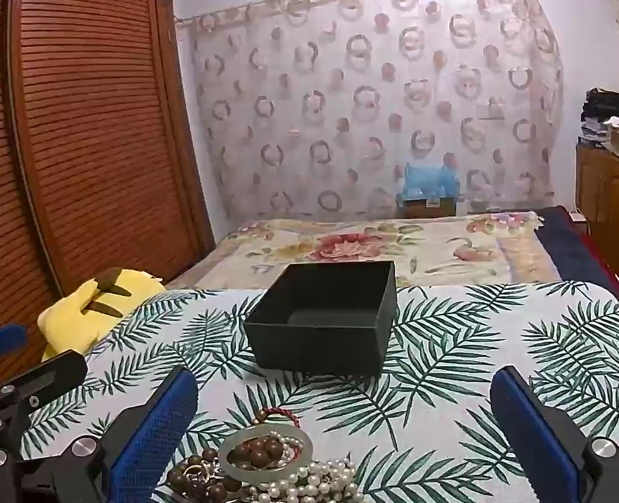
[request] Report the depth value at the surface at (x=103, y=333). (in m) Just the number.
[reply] 0.66
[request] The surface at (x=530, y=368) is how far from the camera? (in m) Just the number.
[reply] 0.27
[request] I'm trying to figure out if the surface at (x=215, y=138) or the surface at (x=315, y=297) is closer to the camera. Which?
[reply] surface at (x=315, y=297)
